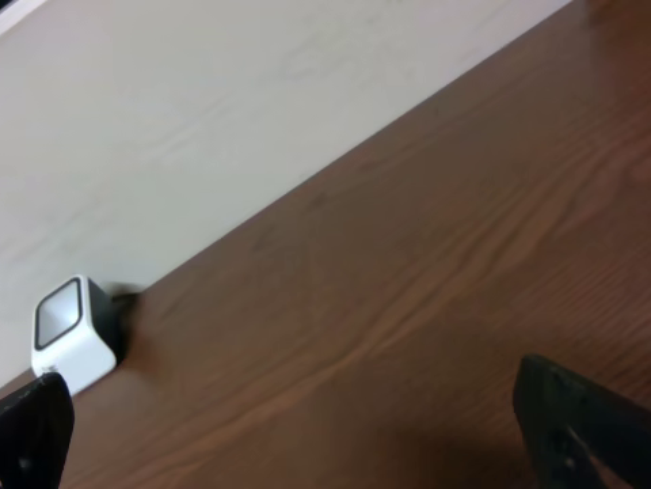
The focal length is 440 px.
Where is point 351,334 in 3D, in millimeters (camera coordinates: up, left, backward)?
(-69, -19, -339)

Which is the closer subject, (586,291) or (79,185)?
(586,291)

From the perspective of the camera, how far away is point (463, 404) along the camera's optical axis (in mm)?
255

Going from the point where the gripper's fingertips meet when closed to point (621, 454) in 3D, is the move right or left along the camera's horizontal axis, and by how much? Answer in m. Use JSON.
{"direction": "right", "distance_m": 0.054}

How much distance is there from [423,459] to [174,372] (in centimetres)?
26.8

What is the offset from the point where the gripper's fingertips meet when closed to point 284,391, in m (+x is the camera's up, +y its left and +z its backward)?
(-0.076, 0.022, -0.234)

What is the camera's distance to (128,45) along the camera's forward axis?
19.32 inches

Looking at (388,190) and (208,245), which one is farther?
(208,245)

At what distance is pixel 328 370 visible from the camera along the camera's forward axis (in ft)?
1.062

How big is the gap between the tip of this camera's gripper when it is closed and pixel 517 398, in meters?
0.051

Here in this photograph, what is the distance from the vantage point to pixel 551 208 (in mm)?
337

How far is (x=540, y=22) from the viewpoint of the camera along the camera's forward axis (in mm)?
613

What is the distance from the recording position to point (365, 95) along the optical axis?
1.925 ft

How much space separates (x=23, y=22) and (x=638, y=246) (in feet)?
1.984

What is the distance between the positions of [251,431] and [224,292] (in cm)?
20.2

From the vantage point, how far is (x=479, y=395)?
0.834 feet

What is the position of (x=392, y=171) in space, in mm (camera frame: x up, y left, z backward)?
(81, -74, -502)

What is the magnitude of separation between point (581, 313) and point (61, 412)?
26.5 centimetres

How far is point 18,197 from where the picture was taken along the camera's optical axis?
0.522 m

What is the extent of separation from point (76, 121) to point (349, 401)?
0.459 metres

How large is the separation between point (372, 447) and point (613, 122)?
1.050 feet

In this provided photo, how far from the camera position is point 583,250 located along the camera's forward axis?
11.59 inches

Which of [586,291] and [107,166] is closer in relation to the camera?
[586,291]

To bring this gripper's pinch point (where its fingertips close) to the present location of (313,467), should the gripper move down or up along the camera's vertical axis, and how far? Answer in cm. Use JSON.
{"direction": "down", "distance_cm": 10.1}

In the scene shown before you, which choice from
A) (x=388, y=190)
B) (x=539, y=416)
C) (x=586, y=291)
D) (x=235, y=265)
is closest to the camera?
(x=539, y=416)

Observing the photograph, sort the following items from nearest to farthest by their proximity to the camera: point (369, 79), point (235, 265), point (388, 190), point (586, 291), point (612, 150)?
1. point (586, 291)
2. point (612, 150)
3. point (388, 190)
4. point (235, 265)
5. point (369, 79)

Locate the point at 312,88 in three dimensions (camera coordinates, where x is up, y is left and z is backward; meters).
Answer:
(0.200, 0.018, -0.566)
